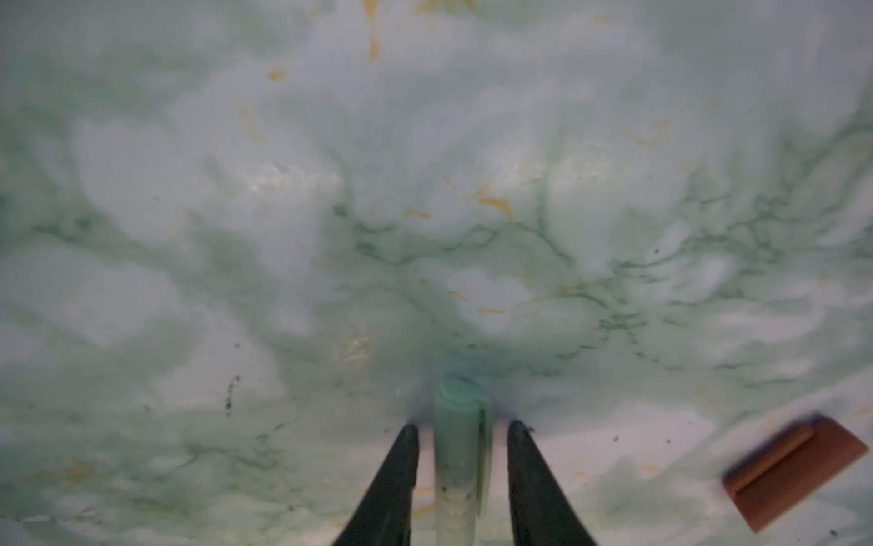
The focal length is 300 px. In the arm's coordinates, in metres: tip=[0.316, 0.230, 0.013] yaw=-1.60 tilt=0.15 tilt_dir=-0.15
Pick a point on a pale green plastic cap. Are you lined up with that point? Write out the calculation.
Pale green plastic cap: at (458, 426)
Going straight down, the gripper lands at: (458, 433)
Error right in the image ≈ 0.001 m
Error up in the image ≈ 0.010 m
Image right, in the arm's axes = (cos(yaw), sin(yaw)) = (cos(-1.60), sin(-1.60)) = (-0.029, -1.000)
Image up, in the arm's axes = (-sin(yaw), cos(yaw)) = (1.000, -0.029)
Move = error right × image right + error up × image up = 0.001 × (-0.029, -1.000) + 0.010 × (1.000, -0.029) = (0.010, -0.001) m
Goal = tip + move = (0.316, 0.230) + (0.010, -0.001) = (0.326, 0.229) m
Length of the move = √(0.010² + (-0.001)²) = 0.010 m
Lined up (within 0.02 m)? 0.010 < 0.02, so yes
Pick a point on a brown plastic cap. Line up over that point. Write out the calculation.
Brown plastic cap: at (798, 468)
Going straight down, the gripper lands at: (458, 433)
Error right in the image ≈ 0.108 m
Error up in the image ≈ -0.011 m
Image right, in the arm's axes = (cos(yaw), sin(yaw)) = (cos(-1.60), sin(-1.60)) = (-0.029, -1.000)
Image up, in the arm's axes = (-sin(yaw), cos(yaw)) = (1.000, -0.029)
Move = error right × image right + error up × image up = 0.108 × (-0.029, -1.000) + (-0.011) × (1.000, -0.029) = (-0.014, -0.108) m
Goal = tip + move = (0.316, 0.230) + (-0.014, -0.108) = (0.302, 0.122) m
Length of the move = √((-0.014)² + (-0.108)²) = 0.109 m
Lined up before the move (within 0.02 m)? 0.109 ≥ 0.02, so no
